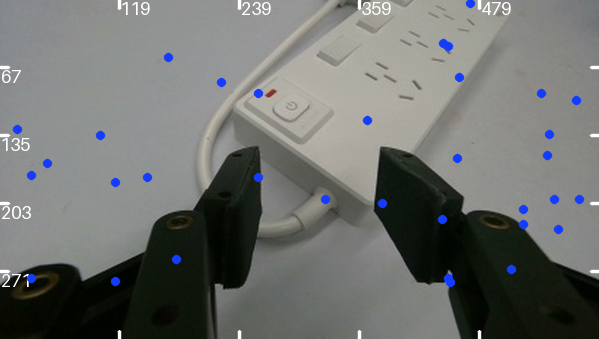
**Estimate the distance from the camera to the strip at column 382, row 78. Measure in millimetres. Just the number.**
175

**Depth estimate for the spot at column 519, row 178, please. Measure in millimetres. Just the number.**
179

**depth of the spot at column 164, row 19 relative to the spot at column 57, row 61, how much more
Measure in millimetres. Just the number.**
31

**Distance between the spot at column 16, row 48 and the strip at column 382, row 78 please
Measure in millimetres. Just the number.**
230

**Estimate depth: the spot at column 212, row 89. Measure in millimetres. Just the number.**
192

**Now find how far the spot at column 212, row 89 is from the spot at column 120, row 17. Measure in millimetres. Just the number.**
99

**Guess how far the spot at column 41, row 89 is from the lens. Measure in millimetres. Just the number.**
180

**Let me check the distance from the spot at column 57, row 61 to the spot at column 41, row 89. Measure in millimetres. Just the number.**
24

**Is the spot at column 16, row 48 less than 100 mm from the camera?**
no

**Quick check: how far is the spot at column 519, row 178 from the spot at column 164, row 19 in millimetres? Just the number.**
259

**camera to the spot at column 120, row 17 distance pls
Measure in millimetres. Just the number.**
219

